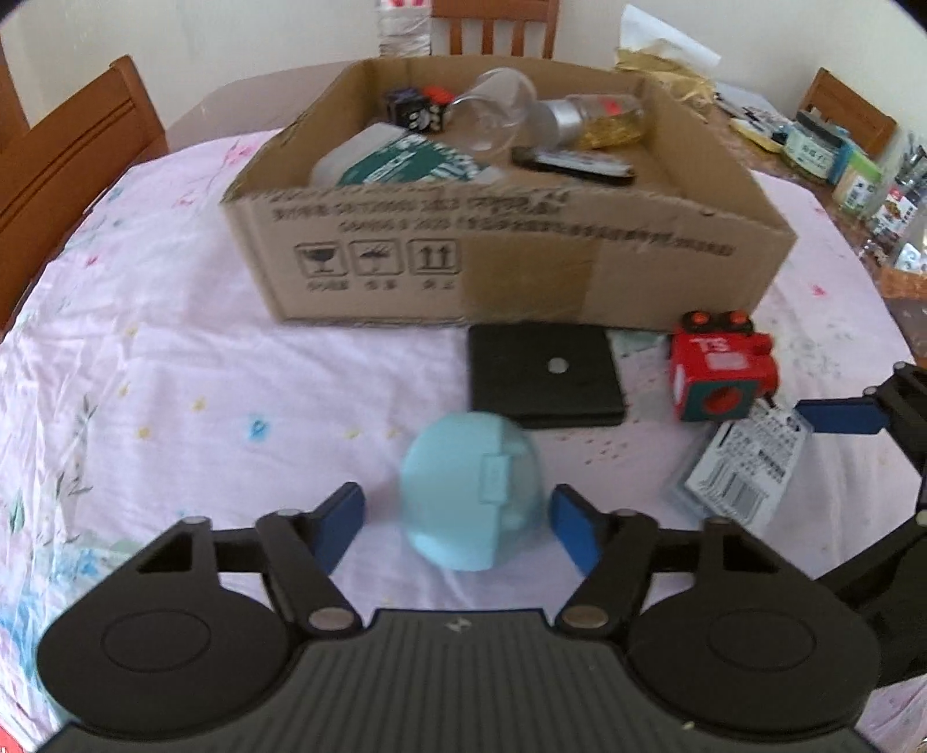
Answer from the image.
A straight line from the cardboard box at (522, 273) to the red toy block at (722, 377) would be 9.4 cm long.
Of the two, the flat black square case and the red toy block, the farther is the flat black square case.
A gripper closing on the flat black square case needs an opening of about 6.7 cm.
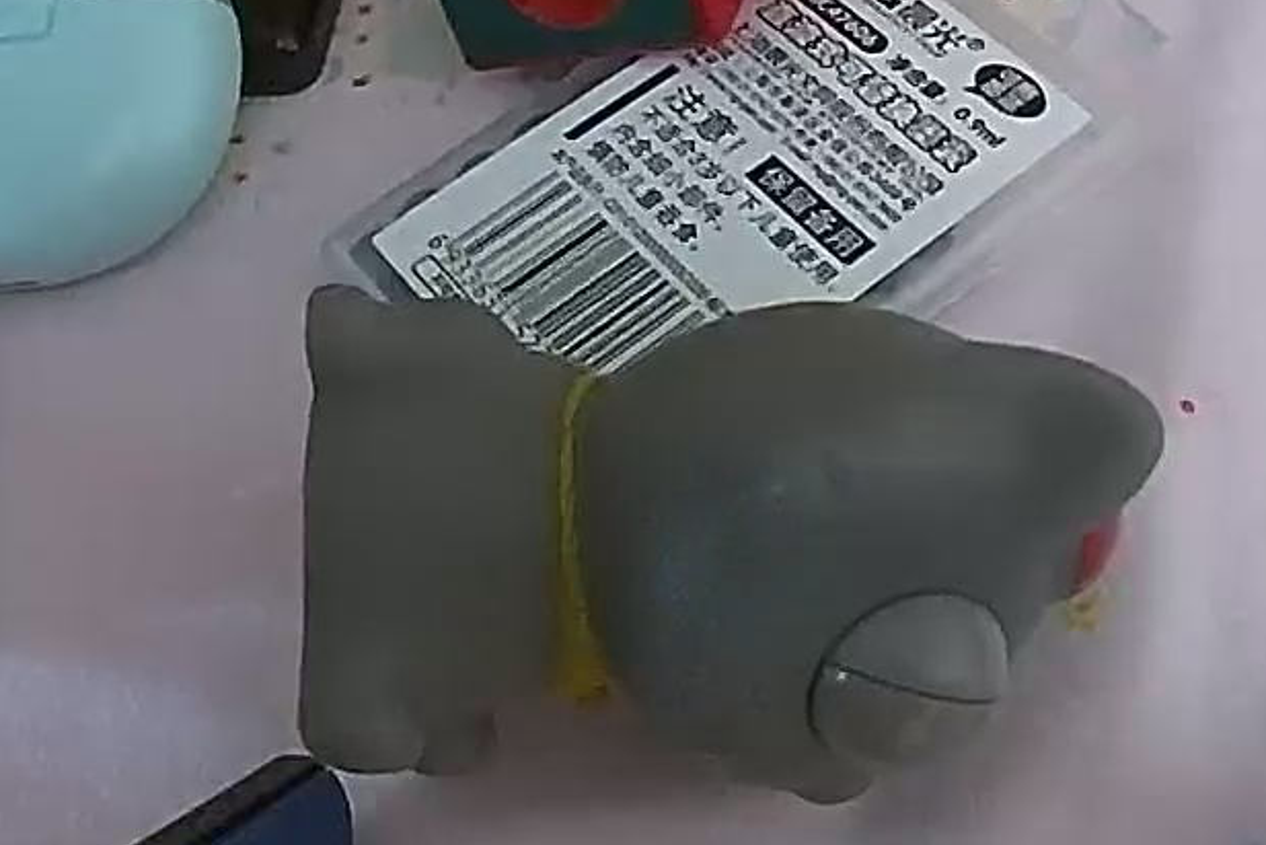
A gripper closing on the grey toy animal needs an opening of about 3.7 cm.
